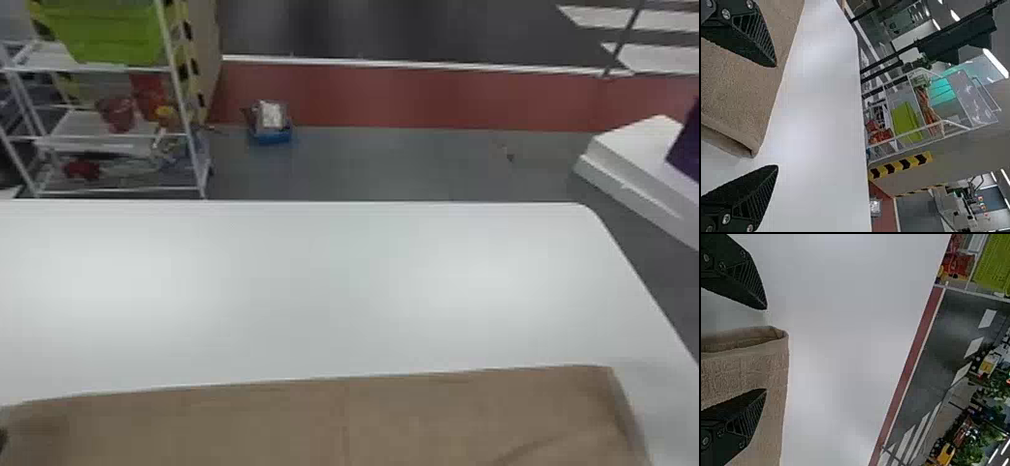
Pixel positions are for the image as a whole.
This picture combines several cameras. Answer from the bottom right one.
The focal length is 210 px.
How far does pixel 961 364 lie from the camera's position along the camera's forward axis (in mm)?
6104

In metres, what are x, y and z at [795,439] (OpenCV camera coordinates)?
(-0.104, 0.153, 0.353)

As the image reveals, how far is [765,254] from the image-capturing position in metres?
0.196

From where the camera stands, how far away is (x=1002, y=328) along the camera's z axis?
9320mm

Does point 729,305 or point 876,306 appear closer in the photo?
point 729,305

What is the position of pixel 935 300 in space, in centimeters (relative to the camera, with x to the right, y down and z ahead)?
(103.9, -65.2, 278.4)

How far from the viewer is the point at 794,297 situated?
239 mm

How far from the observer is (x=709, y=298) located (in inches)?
6.92

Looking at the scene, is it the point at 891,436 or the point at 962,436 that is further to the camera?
the point at 962,436

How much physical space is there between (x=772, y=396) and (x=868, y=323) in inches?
8.00

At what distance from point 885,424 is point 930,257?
3.146 meters

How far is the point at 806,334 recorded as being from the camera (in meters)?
0.276

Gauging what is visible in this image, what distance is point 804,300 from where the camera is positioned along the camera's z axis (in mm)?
251

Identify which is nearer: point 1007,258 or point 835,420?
point 835,420

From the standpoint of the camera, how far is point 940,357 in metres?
4.115

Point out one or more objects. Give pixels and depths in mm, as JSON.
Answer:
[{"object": "towel", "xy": [736, 374], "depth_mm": 210}]

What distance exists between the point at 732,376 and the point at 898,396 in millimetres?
3129

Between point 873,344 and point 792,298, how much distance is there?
0.216m
